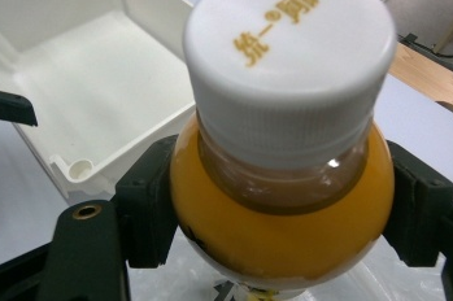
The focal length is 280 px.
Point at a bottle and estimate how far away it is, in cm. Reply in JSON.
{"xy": [282, 182], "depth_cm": 6.3}
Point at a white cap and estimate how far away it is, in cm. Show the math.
Position in the image: (290, 48)
Edges: (191, 79), (383, 79)
Span in pixels = 383 − 191 = 192 px
True span ≈ 3.3 cm
Distance = focal length × true span ÷ span in pixels = 280 × 3.3 ÷ 192 = 4.8 cm
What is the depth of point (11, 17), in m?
0.334
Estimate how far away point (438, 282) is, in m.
0.232
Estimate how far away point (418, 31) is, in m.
1.472
